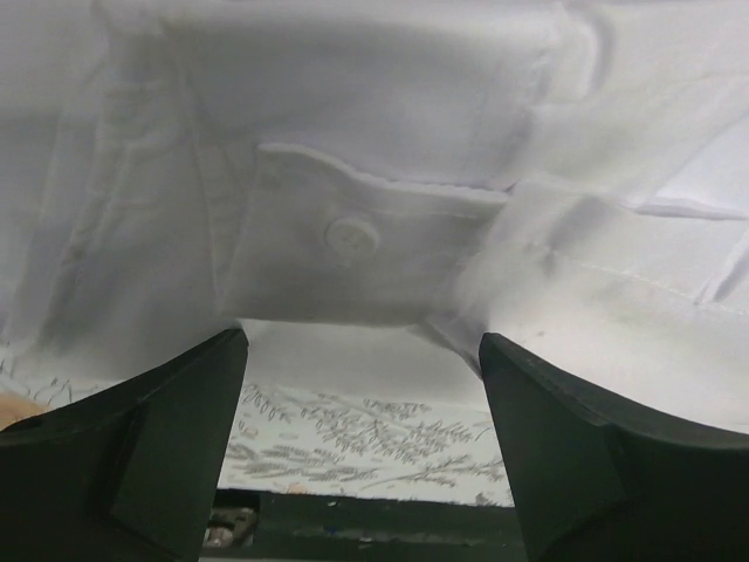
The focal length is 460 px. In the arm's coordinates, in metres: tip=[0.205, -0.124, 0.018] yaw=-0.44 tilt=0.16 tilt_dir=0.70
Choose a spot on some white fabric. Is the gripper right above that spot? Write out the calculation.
White fabric: at (457, 170)
Spot straight below the gripper: (360, 325)
Offset right in the image ≈ 0.025 m
Offset up in the image ≈ 0.056 m
Image right, in the arm's axes = (cos(yaw), sin(yaw)) = (cos(-0.44), sin(-0.44)) = (0.905, -0.426)
Image up, in the arm's axes = (-sin(yaw), cos(yaw)) = (0.426, 0.905)
Move = offset right × image right + offset up × image up = 0.025 × (0.905, -0.426) + 0.056 × (0.426, 0.905) = (0.046, 0.040) m
New position = tip + move = (0.205, -0.124) + (0.046, 0.040) = (0.251, -0.084) m
Length of the move = √(0.046² + 0.040²) = 0.061 m
Lined up (within 0.02 m)? 0.061 ≥ 0.02, so no
